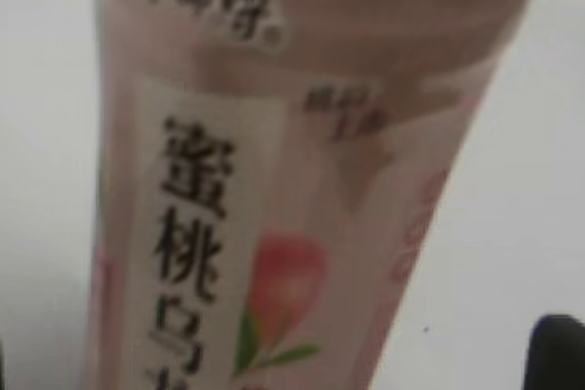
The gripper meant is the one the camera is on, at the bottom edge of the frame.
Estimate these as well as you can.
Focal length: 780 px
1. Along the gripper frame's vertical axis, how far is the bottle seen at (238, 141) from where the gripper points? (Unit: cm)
up: 4.2 cm
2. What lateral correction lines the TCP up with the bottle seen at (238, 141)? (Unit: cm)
left: 0.4 cm
